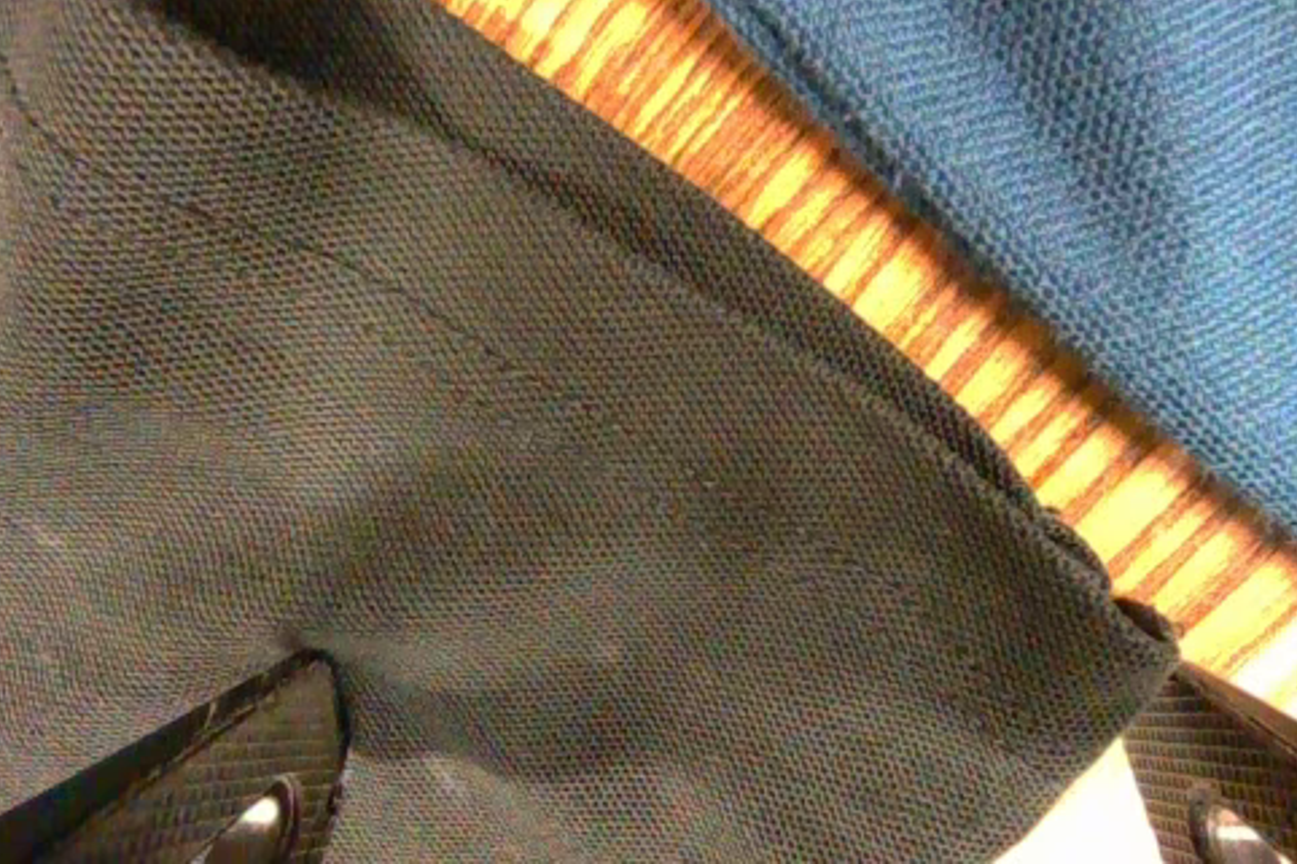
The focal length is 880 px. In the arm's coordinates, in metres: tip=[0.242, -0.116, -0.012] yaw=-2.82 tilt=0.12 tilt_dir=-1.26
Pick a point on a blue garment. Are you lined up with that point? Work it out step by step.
Blue garment: at (1244, 111)
Spot straight below the gripper: (754, 696)
Offset right in the image: about 0.041 m
Offset up in the image: about 0.061 m
Image right, in the arm's axes = (cos(yaw), sin(yaw)) = (cos(-2.82), sin(-2.82)) = (-0.949, -0.316)
Image up, in the arm's axes = (-sin(yaw), cos(yaw)) = (0.316, -0.949)
Move = offset right * image right + offset up * image up = 0.041 * (-0.949, -0.316) + 0.061 * (0.316, -0.949) = (-0.020, -0.071) m
Goal = tip + move = (0.242, -0.116) + (-0.020, -0.071) = (0.222, -0.187) m
Length of the move = sqrt((-0.020)^2 + (-0.071)^2) = 0.074 m
Lined up (within 0.02 m)? 0.074 >= 0.02, so no
